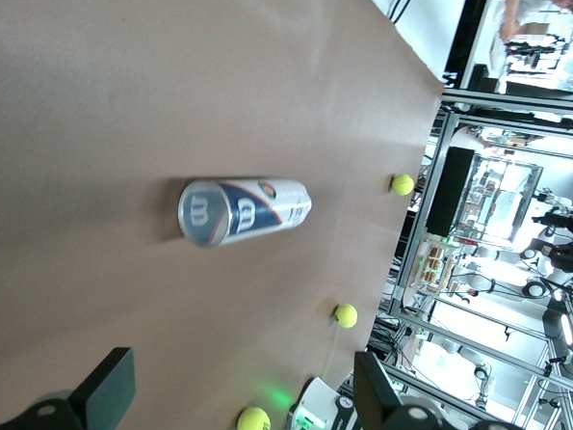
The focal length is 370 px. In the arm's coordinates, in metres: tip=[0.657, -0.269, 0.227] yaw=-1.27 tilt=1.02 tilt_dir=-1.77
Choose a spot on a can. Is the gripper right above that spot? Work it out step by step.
Can: pixel (221, 211)
Where the gripper would land: (1, 231)
Error right in the picture ≈ 0.202 m
Error up in the picture ≈ -0.056 m (measured in the arm's xy plane; from this camera angle, the point appears above the landing spot)
Picture right, in the arm's axes = (cos(yaw), sin(yaw)) = (cos(-1.27), sin(-1.27)) = (0.296, -0.955)
Picture up, in the arm's axes = (-sin(yaw), cos(yaw)) = (0.955, 0.296)
Move = error right · picture right + error up · picture up = 0.202 · (0.296, -0.955) + (-0.056) · (0.955, 0.296) = (0.006, -0.209) m
New position = tip + move = (0.657, -0.269) + (0.006, -0.209) = (0.663, -0.478) m
Distance to move = √(0.006² + (-0.209)²) = 0.209 m
Lined up (within 0.02 m)? 0.209 ≥ 0.02, so no
